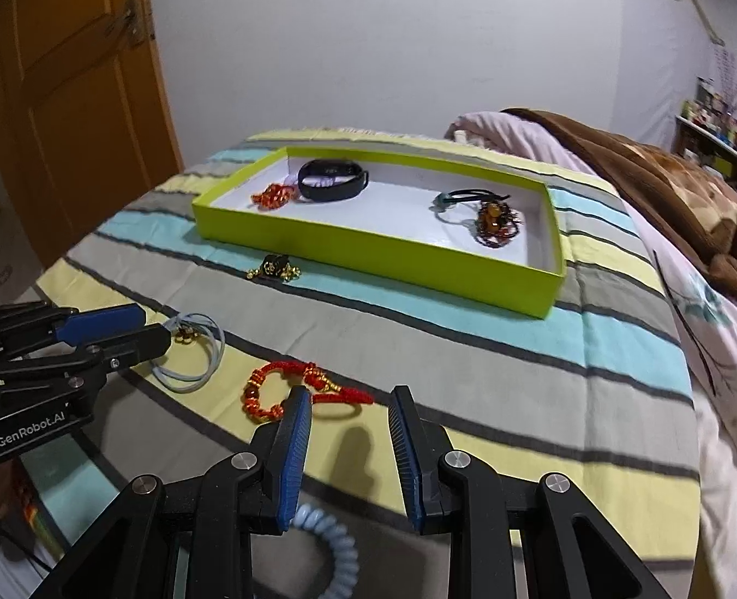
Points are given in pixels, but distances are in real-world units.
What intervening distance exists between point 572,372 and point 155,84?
1162 mm

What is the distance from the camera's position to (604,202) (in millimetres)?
314

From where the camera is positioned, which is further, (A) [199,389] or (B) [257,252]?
(B) [257,252]

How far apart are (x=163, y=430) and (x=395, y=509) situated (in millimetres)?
116

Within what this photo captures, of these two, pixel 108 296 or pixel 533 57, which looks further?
pixel 533 57

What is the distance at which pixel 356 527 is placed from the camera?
0.108 meters

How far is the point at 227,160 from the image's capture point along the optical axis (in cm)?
42.5

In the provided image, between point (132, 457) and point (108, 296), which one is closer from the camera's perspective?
point (132, 457)

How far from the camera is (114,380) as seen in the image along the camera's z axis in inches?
6.07

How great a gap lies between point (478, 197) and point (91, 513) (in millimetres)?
339

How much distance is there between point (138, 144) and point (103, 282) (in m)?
0.950

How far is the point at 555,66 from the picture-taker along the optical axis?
42.39 inches

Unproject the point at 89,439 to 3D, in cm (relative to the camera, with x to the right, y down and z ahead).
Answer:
(-15.0, 7.5, 12.2)

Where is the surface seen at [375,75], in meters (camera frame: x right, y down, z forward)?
(0.039, -0.881, 1.110)

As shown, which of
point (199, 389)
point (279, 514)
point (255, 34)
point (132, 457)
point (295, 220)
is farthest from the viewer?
point (255, 34)

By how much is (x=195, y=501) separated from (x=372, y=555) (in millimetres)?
75

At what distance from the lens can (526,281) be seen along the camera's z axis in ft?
0.574

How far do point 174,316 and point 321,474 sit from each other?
129mm

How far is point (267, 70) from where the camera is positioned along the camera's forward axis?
3.417 feet

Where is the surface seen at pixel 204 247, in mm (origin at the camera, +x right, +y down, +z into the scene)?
(-135, -44, 253)

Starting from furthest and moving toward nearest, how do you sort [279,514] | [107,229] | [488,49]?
[488,49], [107,229], [279,514]

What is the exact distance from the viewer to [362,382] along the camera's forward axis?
6.31 inches

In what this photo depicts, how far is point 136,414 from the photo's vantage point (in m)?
0.139
